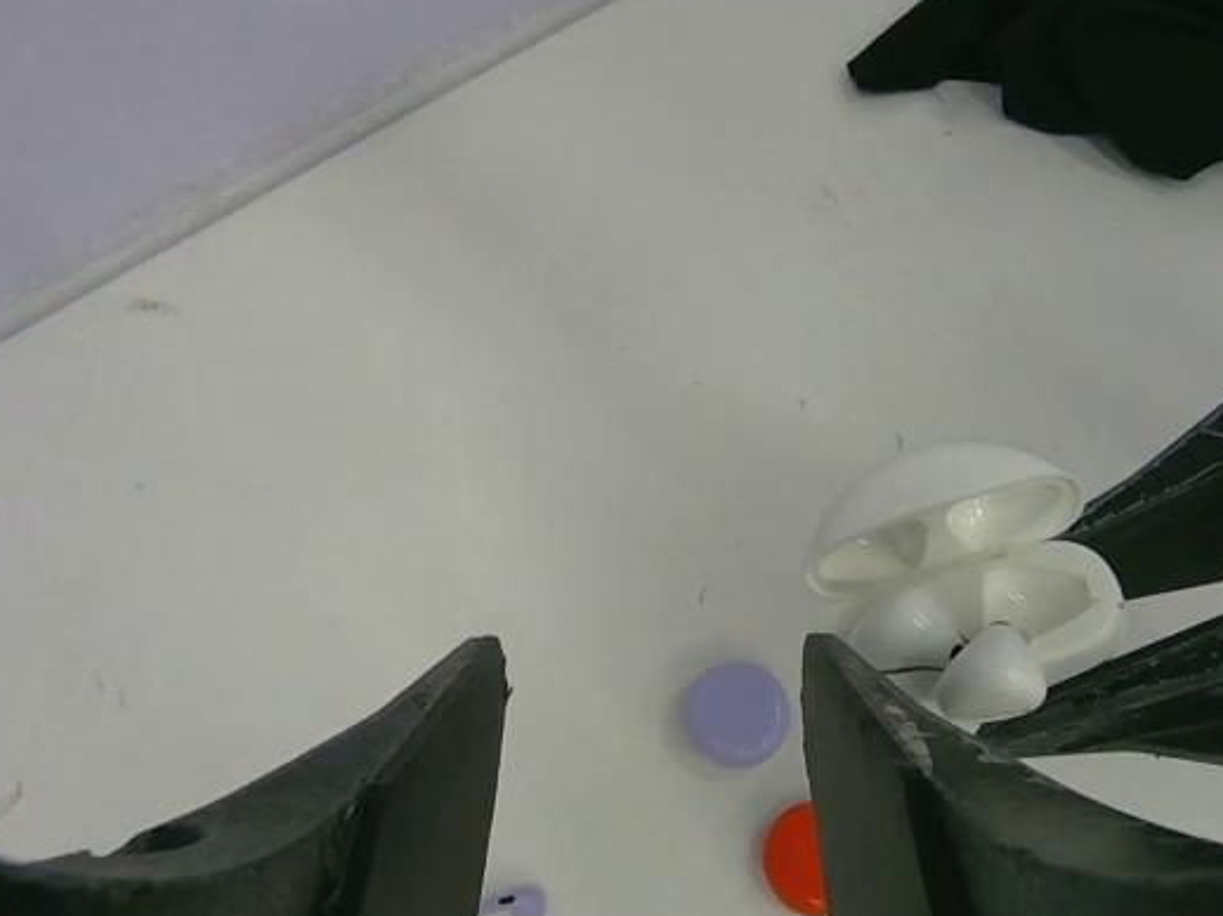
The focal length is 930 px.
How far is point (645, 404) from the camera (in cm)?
51.5
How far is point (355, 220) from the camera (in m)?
0.58
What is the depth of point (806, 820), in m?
0.41
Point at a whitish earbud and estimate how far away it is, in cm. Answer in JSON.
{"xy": [992, 683], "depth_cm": 13.9}
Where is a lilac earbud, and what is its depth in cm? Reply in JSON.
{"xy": [525, 903], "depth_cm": 41.0}
